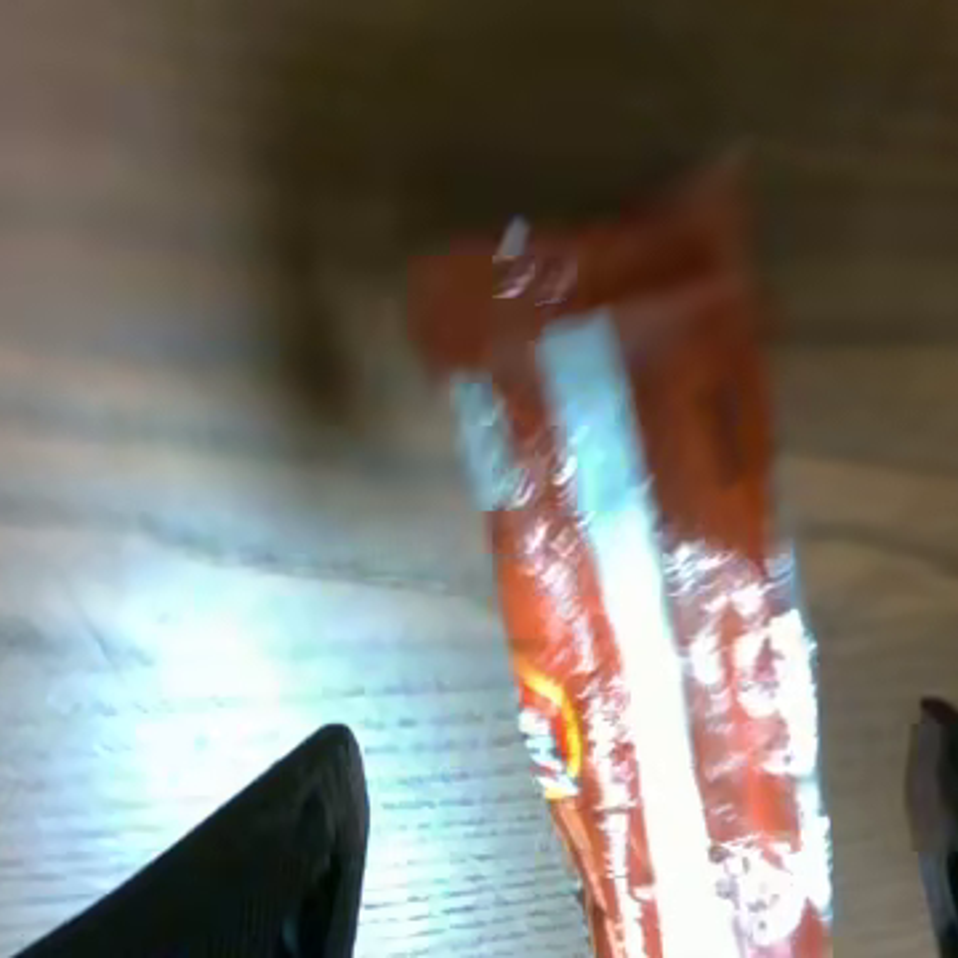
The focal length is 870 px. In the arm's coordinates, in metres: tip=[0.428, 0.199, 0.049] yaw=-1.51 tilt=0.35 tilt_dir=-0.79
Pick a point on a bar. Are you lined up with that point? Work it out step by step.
Bar: pixel (647, 663)
Where the gripper would land: (543, 648)
Offset right in the picture ≈ 0.016 m
Offset up in the picture ≈ -0.003 m
Picture right, in the arm's axes = (cos(yaw), sin(yaw)) = (cos(-1.51), sin(-1.51)) = (0.061, -0.998)
Picture up, in the arm's axes = (-sin(yaw), cos(yaw)) = (0.998, 0.061)
Move = offset right × picture right + offset up × picture up = 0.016 × (0.061, -0.998) + (-0.003) × (0.998, 0.061) = (-0.002, -0.016) m
Goal = tip + move = (0.428, 0.199) + (-0.002, -0.016) = (0.426, 0.183) m
Length of the move = √((-0.002)² + (-0.016)²) = 0.016 m
Lined up (within 0.02 m)? 0.016 < 0.02, so yes
